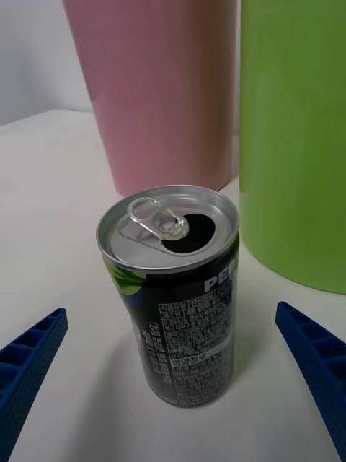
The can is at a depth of 8.9 centimeters.
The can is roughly 4.4 centimeters across.
